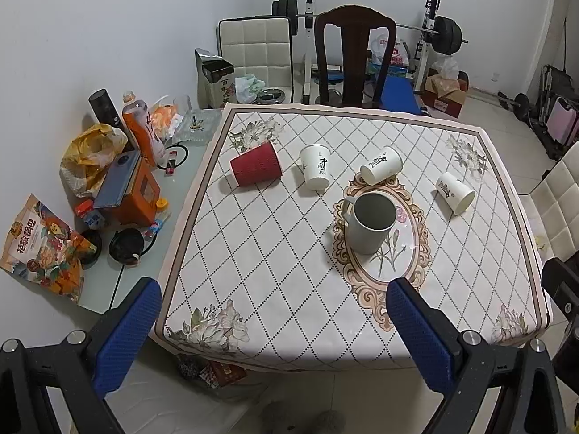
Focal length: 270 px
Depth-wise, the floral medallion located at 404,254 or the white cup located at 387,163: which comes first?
floral medallion
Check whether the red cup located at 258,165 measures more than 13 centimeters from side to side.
No.
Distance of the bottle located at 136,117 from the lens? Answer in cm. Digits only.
58.5
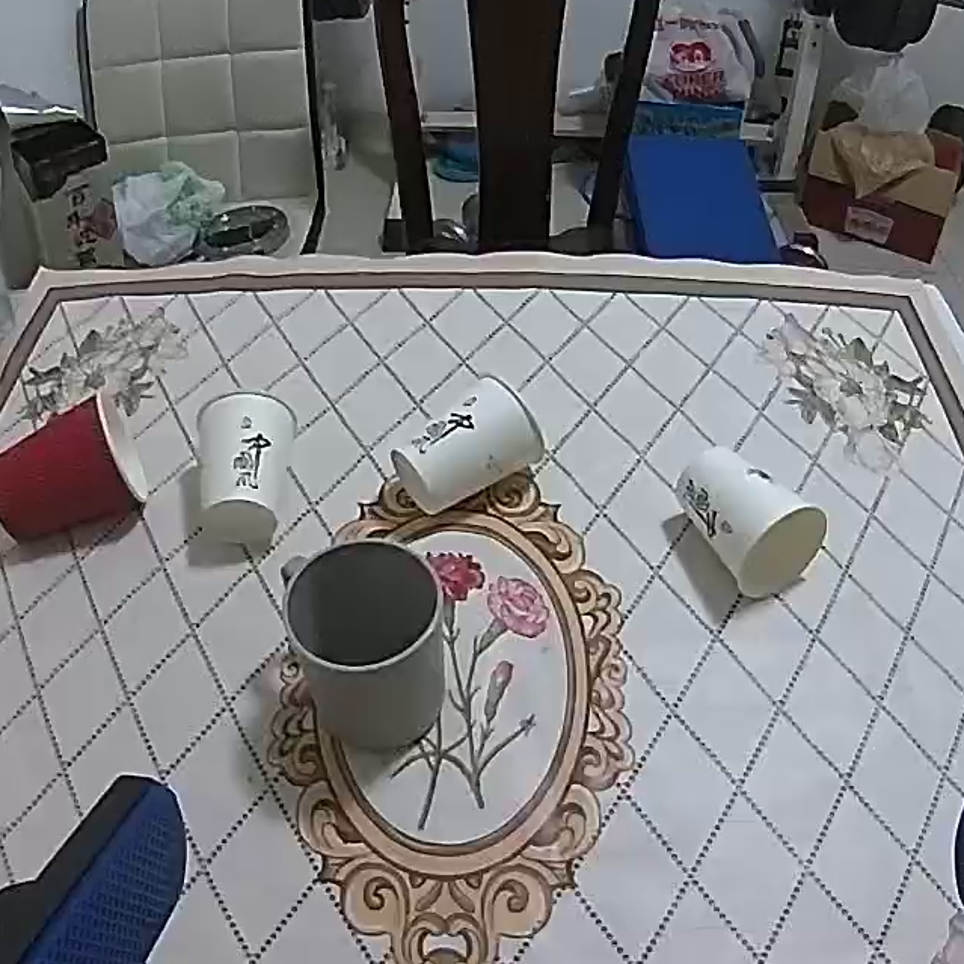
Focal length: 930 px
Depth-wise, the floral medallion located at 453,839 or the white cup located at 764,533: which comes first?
floral medallion
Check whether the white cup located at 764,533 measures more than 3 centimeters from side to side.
Yes.
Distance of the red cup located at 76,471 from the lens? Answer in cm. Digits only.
57.0
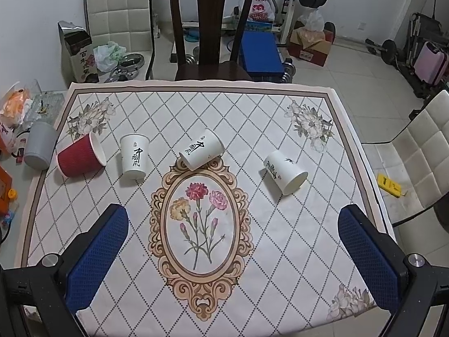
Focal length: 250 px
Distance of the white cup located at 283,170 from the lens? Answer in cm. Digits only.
53.7
